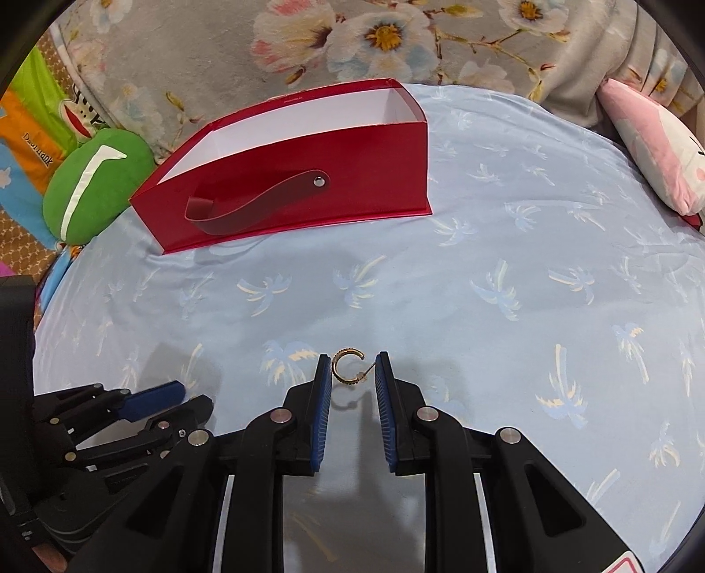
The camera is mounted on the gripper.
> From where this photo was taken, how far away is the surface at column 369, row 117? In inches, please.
14.7in
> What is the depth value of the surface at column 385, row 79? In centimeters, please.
31.8cm
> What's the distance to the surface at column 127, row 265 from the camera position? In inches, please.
11.8in
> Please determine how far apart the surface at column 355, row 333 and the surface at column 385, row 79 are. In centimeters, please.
38.2cm
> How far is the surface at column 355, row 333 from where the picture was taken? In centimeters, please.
18.0cm
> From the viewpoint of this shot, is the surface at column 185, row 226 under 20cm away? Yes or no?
no
